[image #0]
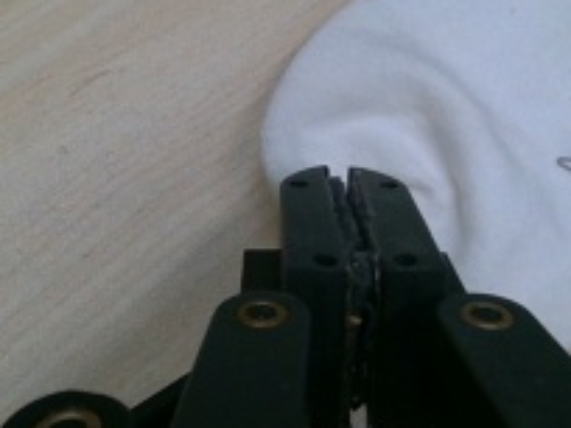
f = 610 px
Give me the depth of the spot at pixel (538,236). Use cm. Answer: Approx. 12.3 cm
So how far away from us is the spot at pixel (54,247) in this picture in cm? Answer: Approx. 11.0 cm
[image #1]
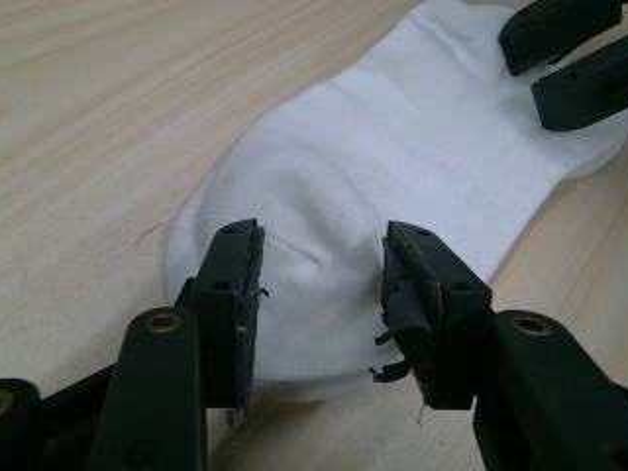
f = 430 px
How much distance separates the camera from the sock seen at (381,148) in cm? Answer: Approx. 13.8 cm
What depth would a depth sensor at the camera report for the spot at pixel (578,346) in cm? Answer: Approx. 6.5 cm
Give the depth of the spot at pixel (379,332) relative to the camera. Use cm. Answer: Approx. 9.8 cm
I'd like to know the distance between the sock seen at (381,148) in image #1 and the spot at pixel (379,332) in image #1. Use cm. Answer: Approx. 6.4 cm
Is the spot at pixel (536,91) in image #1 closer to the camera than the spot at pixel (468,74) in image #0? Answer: No
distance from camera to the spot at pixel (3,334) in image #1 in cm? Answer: Approx. 9.5 cm
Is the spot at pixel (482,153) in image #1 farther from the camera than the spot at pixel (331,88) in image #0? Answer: Yes
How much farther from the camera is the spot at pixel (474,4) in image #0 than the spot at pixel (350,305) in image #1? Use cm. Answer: 4.2 cm
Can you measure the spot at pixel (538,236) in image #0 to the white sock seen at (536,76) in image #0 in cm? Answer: Approx. 3.9 cm
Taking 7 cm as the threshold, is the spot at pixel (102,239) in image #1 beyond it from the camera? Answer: Yes
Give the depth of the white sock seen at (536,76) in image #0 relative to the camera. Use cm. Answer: Approx. 13.7 cm
